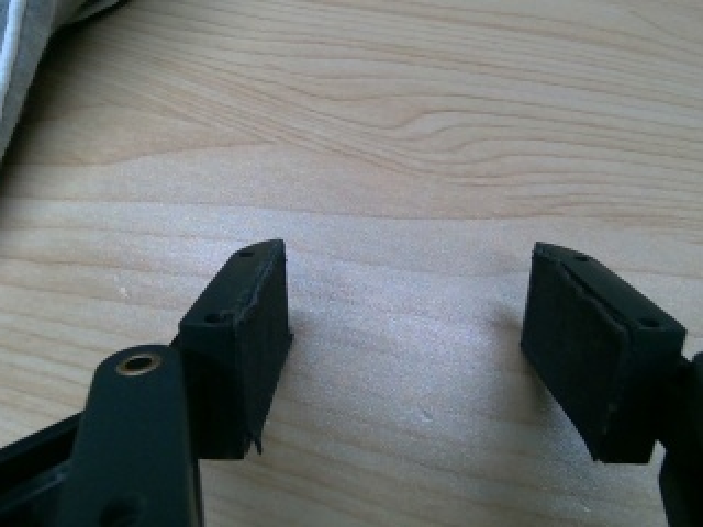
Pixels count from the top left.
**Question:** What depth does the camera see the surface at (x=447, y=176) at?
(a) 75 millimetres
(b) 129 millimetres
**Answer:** b

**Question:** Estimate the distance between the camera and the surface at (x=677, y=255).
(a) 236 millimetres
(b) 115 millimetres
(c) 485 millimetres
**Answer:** b

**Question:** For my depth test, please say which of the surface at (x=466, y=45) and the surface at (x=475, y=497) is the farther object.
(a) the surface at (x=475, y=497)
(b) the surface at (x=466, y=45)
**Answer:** b

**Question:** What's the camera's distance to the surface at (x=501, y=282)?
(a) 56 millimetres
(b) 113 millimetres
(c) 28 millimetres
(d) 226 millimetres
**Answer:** b

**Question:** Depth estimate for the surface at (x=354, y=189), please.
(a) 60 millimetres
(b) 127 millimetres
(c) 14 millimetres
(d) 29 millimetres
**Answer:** b

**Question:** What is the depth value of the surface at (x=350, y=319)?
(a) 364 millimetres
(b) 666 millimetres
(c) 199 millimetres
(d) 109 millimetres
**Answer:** d

